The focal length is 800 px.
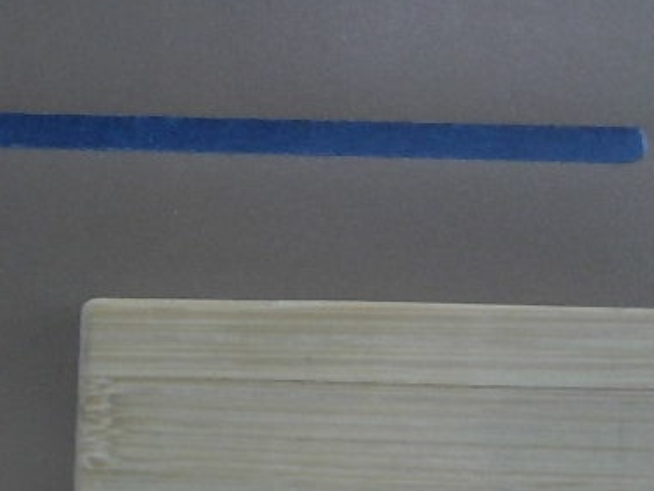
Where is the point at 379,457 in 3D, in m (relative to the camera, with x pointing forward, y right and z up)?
(0.201, 0.013, -0.053)

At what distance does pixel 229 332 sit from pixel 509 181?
0.087 meters

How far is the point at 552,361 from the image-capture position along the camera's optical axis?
20.4 centimetres

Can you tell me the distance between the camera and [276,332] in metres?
0.203

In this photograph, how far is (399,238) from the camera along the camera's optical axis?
0.221m

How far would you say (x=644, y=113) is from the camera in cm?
22.4

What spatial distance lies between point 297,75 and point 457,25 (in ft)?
0.153

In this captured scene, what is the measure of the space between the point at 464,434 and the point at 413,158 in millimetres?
75

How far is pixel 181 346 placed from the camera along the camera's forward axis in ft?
0.665

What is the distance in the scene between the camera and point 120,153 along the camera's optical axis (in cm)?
22.1

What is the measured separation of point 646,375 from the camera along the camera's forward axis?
204 mm

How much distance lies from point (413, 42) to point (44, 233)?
0.116 metres

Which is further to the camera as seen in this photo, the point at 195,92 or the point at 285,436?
the point at 195,92

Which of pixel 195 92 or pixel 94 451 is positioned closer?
pixel 94 451

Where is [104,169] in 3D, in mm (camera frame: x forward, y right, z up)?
(221, -62, 21)

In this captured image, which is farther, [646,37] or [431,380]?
[646,37]

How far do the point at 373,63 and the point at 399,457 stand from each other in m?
0.106

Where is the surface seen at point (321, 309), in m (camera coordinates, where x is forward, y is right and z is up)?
(0.204, -0.001, -0.016)

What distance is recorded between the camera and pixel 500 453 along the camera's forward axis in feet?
0.661

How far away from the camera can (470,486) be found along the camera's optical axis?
0.201 metres

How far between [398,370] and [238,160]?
0.236ft
